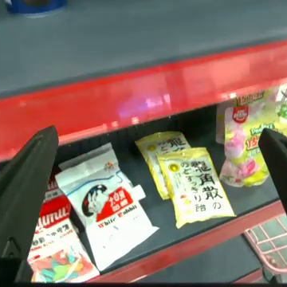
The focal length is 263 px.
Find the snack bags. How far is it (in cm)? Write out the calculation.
Location: (194, 183)
Edges: (169, 192), (219, 178)
Span in pixels = sqrt((219 - 169)**2 + (192 - 178)**2) = 52 px
Physical span ~ 12.4 cm
Distance = focal length * physical span / span in pixels = 263 * 12.4 / 52 = 62.7 cm
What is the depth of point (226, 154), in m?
0.568
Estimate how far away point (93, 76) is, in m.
0.193
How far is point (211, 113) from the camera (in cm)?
72.2
